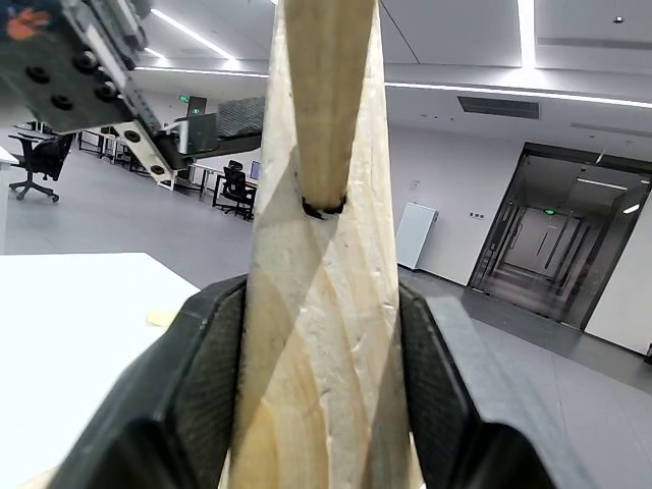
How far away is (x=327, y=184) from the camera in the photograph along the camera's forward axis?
7.4 cm

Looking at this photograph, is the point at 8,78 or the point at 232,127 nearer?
the point at 8,78

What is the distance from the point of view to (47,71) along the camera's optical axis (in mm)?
96

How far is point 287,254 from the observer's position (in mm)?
82

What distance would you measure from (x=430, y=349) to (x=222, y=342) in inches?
1.79

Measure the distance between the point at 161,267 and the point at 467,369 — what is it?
2.942 ft

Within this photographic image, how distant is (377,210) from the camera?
8.7 cm

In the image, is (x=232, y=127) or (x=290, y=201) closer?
(x=290, y=201)

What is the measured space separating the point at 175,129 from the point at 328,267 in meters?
0.124

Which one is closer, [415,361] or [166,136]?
[415,361]

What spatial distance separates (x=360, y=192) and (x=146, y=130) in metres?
0.105

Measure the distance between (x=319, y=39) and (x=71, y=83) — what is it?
0.337 ft

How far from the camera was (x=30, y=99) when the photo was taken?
4.03 inches

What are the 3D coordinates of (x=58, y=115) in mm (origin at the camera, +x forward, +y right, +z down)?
(110, -95, -53)

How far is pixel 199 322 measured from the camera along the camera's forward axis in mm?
66

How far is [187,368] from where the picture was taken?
5.7cm

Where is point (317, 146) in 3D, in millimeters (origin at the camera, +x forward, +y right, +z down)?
(64, -2, -24)

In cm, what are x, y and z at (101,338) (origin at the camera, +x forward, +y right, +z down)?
(49.6, -35.8, 12.2)

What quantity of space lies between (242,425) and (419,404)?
0.137ft

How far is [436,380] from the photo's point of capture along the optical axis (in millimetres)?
61

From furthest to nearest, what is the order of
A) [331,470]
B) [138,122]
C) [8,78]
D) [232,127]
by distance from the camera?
[232,127], [138,122], [8,78], [331,470]

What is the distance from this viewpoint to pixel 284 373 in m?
0.075

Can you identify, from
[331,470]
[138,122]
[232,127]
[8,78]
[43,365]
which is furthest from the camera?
[43,365]
